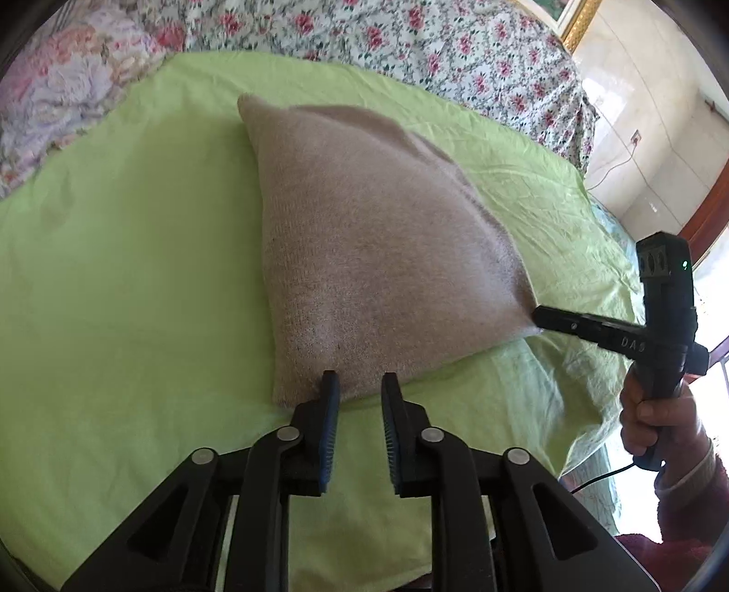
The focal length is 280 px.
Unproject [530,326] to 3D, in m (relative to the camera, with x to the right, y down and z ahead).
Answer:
(0.142, 0.025, 0.212)

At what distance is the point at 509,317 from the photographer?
7.85 inches

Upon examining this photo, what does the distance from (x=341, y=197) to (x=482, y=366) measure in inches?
5.95

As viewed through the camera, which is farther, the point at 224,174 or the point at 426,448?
the point at 224,174

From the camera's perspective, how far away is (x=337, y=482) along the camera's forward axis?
117mm

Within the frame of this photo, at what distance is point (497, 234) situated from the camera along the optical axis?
235 millimetres

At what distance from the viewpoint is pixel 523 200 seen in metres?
0.437

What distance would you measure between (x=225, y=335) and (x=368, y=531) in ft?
0.425

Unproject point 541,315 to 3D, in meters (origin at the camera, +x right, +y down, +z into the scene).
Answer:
(0.152, 0.015, 0.209)

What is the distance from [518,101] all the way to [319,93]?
561 millimetres

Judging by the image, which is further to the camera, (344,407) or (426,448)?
(344,407)

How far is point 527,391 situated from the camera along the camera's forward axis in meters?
0.196

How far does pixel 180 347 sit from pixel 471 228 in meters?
0.219

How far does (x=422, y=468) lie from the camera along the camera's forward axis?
65mm

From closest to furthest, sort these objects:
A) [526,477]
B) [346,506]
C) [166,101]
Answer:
[526,477]
[346,506]
[166,101]

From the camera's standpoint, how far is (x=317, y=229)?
15.0 centimetres

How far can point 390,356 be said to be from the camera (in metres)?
0.144

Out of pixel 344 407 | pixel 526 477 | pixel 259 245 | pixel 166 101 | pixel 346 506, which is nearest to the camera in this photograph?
pixel 526 477

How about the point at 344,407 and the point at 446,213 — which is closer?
the point at 344,407

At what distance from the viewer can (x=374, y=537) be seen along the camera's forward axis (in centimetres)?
10.6

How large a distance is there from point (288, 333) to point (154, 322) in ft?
0.272

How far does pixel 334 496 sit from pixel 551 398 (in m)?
0.208

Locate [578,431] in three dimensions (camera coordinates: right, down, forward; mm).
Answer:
(205, 126, 190)
